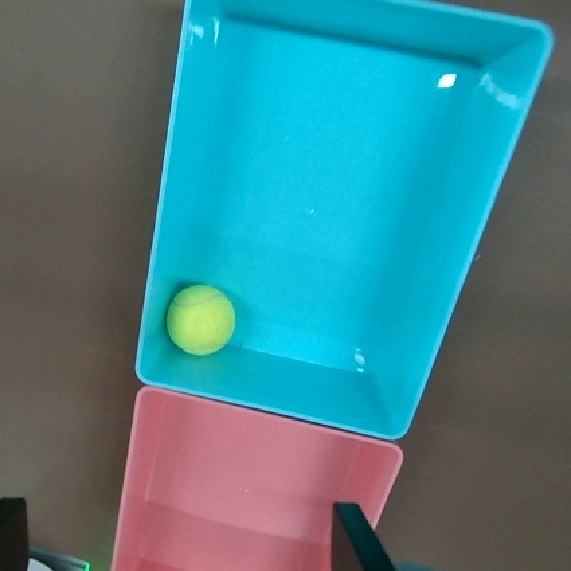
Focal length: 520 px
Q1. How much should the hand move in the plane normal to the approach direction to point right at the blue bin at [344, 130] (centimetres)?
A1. The gripper should go 12.6 cm to the right and 19.6 cm up.

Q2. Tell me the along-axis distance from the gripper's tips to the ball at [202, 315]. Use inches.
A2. Roughly 12.8 in.

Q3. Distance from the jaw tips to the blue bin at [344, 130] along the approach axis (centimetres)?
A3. About 32.0 cm, forward only.

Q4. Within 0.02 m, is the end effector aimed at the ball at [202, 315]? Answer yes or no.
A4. no

